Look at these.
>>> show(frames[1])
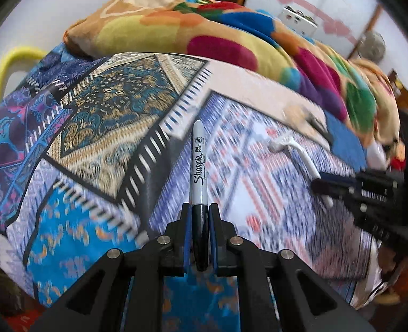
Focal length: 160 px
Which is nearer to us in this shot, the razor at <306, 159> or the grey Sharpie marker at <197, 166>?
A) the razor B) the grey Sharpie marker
B
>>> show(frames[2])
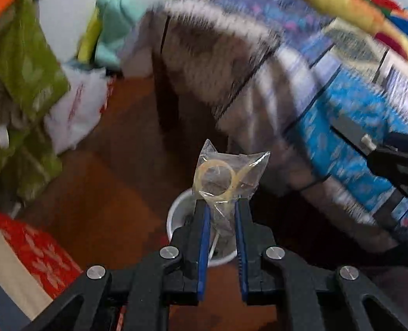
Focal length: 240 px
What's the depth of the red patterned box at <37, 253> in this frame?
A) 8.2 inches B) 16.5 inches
B
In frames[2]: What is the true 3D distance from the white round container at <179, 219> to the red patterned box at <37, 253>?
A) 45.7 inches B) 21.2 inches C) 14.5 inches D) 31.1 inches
C
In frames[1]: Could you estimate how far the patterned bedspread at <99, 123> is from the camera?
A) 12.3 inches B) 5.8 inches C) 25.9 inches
B
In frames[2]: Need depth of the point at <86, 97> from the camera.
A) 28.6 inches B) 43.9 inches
A
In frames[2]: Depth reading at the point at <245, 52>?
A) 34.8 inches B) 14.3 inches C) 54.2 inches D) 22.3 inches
B
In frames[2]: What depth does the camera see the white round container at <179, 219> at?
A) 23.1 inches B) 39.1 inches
A
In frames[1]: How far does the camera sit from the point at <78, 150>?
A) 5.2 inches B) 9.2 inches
A
